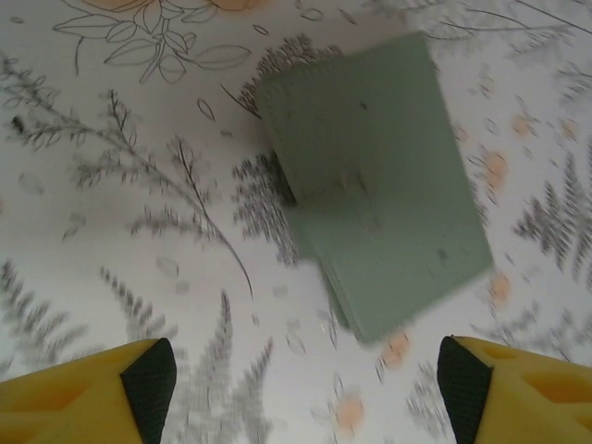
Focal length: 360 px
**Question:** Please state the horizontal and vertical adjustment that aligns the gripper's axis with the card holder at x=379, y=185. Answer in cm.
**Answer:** 2.8 centimetres to the right, 2.5 centimetres up

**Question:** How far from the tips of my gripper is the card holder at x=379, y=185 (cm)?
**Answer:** 7.0 centimetres

